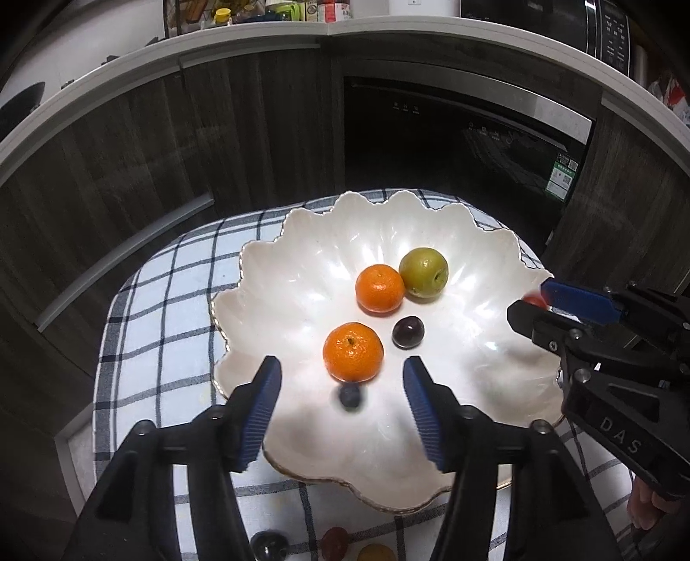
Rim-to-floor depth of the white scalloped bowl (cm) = 6cm
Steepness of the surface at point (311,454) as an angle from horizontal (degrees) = 58°
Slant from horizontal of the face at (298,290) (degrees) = 42°
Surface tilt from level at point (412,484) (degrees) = 64°
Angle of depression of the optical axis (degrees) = 47°
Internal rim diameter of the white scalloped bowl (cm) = 26cm
